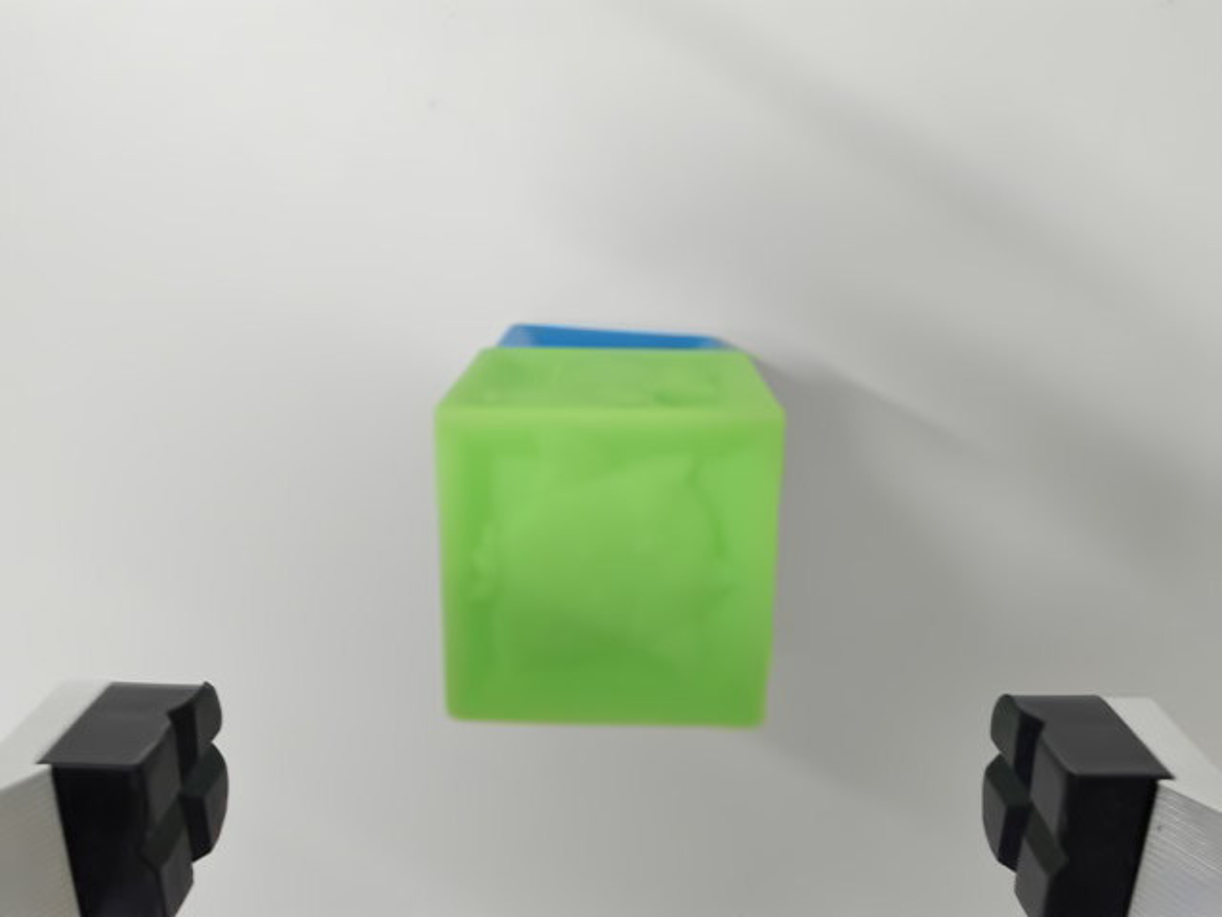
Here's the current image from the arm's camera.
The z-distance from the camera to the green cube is 15.2 cm.
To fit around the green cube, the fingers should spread 5.3 cm.
